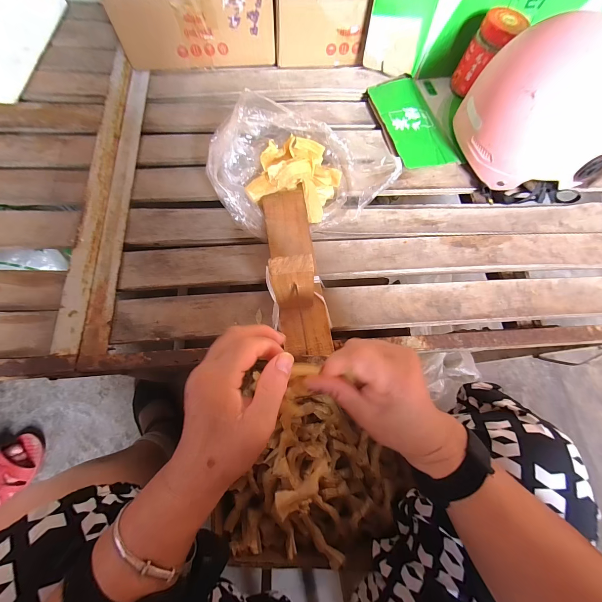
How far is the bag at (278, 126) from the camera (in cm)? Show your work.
Edge pixels: (212, 136), (368, 204)
Physical size: about 23.9 cm
Size in pixels = sqrt((368 - 212)^2 + (204 - 136)^2) = 170 px
Focal length: about 280 px
Depth = focal length * physical size / size in pixels = 280 * 23.9 / 170 = 39.4 cm
